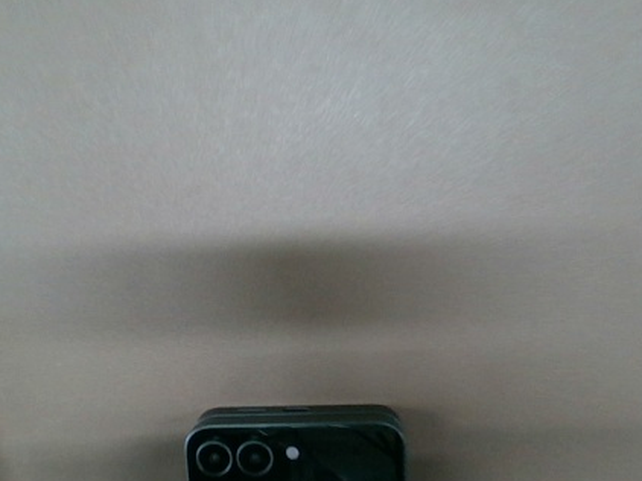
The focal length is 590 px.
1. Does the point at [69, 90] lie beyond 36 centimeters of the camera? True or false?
false
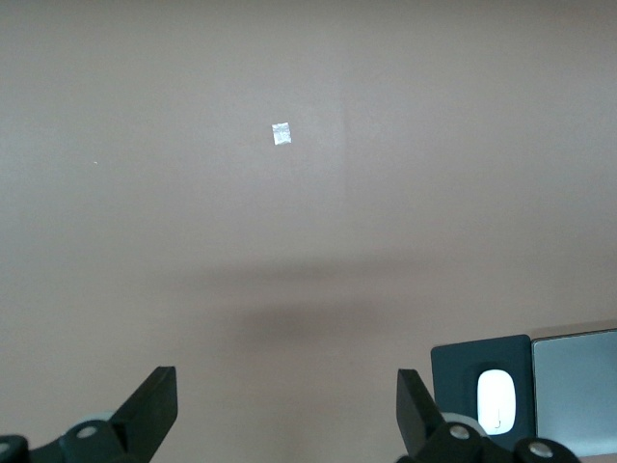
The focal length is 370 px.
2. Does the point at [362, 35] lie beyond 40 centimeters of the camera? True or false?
true
